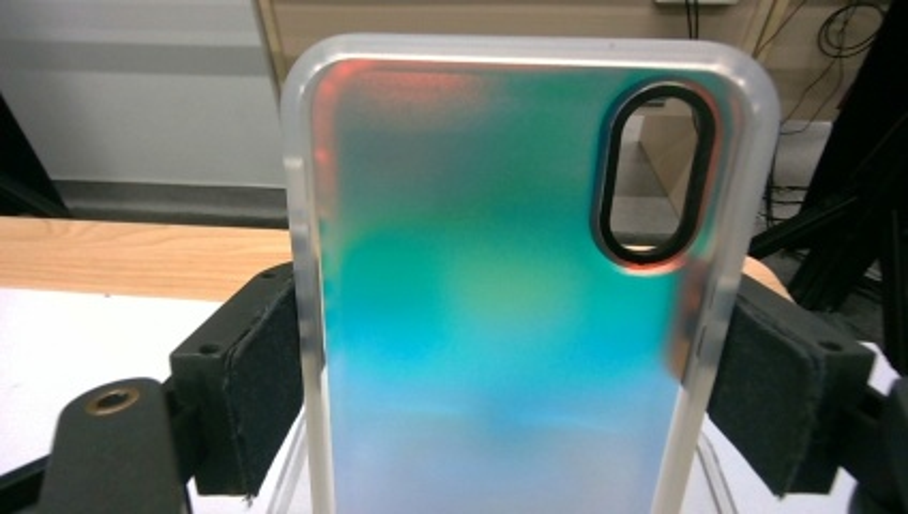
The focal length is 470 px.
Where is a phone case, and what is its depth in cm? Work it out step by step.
Pixel: (500, 328)
Edge pixels: (296, 274), (737, 274)
Size in pixels = 737 - 296 = 441 px
Real size ~ 7.1 cm
Depth = focal length * real size / size in pixels = 470 * 7.1 / 441 = 7.6 cm
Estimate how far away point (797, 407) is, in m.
0.065
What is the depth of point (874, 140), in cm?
88.6
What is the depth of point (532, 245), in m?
0.074
